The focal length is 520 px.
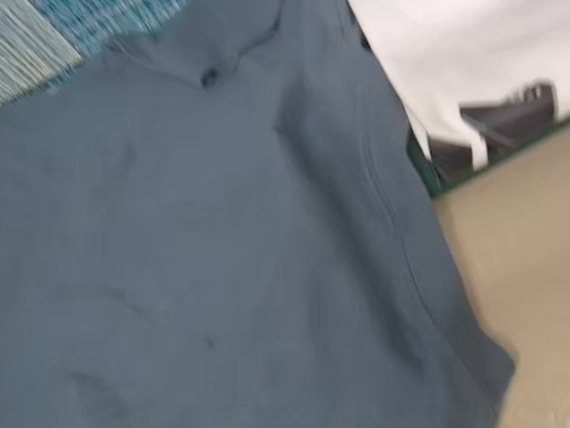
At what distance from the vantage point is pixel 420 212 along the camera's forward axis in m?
0.29

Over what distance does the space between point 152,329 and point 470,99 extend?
23.7 cm

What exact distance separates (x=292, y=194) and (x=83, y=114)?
239 millimetres

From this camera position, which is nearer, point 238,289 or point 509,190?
point 509,190

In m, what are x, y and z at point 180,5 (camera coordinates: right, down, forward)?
(-0.085, -0.169, 0.524)

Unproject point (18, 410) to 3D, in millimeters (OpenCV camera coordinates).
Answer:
(-174, 126, 379)

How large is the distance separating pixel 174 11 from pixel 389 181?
0.31 m

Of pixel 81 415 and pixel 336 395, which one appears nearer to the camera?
pixel 336 395

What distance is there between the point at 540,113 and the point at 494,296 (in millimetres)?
91

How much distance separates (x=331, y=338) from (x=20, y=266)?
27.2cm

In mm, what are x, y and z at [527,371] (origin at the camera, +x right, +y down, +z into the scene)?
(120, 73, 235)

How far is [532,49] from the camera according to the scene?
263 millimetres

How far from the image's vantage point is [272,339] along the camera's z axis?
0.31 m

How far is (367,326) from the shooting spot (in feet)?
0.93

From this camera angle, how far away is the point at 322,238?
1.043 feet

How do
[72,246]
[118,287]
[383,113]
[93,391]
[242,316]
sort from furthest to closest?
1. [72,246]
2. [118,287]
3. [93,391]
4. [242,316]
5. [383,113]

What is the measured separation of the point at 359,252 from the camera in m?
0.31

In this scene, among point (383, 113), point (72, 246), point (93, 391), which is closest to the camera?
point (383, 113)

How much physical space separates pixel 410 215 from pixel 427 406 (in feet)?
0.33

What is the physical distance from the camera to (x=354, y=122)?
323 millimetres

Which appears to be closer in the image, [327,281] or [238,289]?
[327,281]

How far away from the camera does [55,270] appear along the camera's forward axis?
0.43m

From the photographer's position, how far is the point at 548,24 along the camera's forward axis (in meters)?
0.26
